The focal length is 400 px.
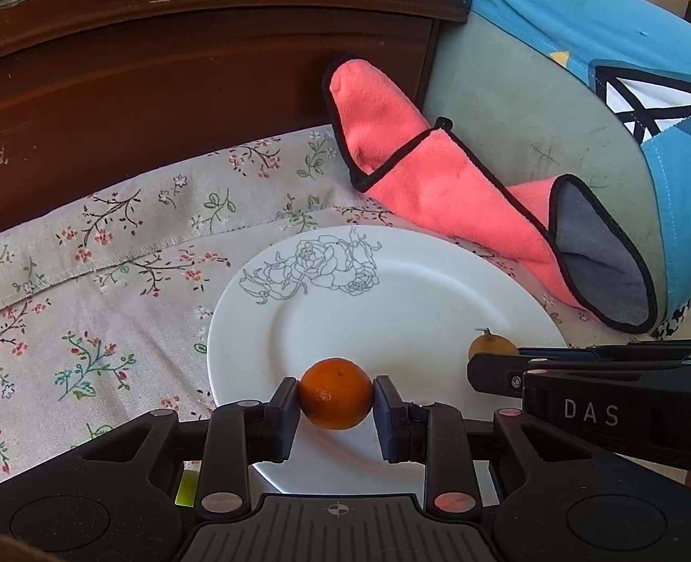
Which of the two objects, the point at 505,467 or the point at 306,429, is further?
the point at 306,429

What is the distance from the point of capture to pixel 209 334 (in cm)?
18.2

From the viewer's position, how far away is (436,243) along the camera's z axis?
274 mm

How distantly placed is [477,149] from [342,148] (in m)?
0.142

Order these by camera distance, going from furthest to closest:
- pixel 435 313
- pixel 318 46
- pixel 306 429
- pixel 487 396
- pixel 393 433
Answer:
pixel 318 46 → pixel 435 313 → pixel 487 396 → pixel 306 429 → pixel 393 433

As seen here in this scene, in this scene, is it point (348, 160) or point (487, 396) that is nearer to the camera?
point (487, 396)

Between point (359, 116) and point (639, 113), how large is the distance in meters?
0.221

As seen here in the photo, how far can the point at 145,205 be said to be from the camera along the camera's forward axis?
23.0 centimetres

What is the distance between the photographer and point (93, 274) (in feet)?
0.722

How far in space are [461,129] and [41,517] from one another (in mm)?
410

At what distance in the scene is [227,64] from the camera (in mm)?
238

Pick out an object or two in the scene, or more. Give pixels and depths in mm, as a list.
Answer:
- floral cloth (46, 305): 195 mm
- small orange (334, 393): 139 mm
- pink towel (424, 179): 317 mm
- white plate (393, 305): 235 mm

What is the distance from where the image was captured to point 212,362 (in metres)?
0.171

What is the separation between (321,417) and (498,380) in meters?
0.083

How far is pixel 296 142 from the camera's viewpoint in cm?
29.4

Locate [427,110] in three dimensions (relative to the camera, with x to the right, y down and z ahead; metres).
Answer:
(0.087, -0.181, 0.391)

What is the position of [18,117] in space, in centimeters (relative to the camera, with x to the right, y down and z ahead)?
(-19.9, -10.2, 16.6)

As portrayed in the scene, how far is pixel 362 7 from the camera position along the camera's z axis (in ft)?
0.815
